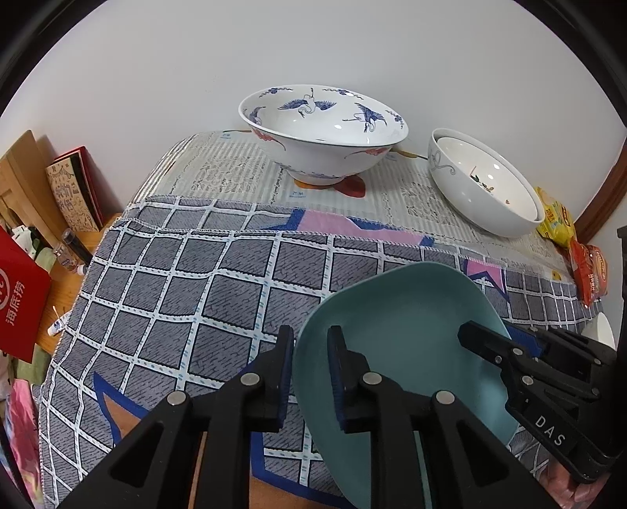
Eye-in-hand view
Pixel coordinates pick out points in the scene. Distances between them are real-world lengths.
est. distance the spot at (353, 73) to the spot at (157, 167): 30.0 cm
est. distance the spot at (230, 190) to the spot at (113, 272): 14.9 cm
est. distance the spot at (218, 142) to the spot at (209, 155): 3.9 cm
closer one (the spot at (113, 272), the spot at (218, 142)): the spot at (113, 272)
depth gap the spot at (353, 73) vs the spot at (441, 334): 9.8 cm
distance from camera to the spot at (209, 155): 27.6 cm
